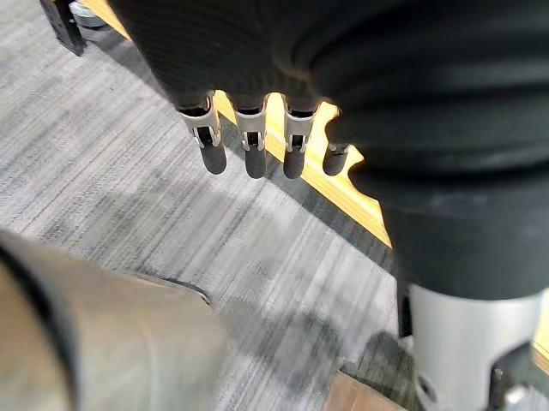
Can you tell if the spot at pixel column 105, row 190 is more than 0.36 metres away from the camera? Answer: yes
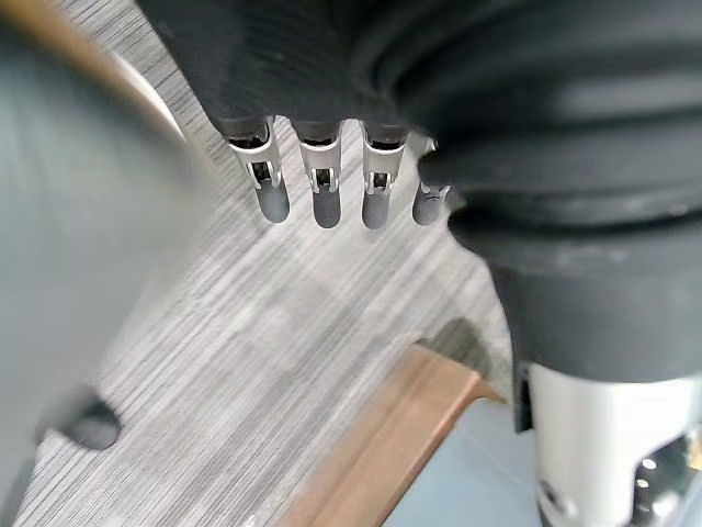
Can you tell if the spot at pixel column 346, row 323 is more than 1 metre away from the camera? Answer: no
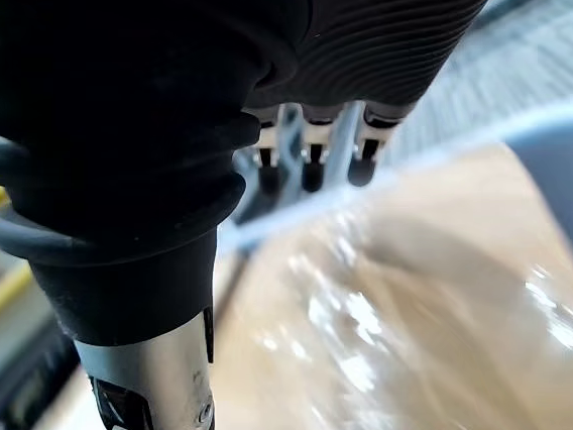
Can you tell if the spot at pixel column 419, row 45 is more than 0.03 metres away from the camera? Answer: yes
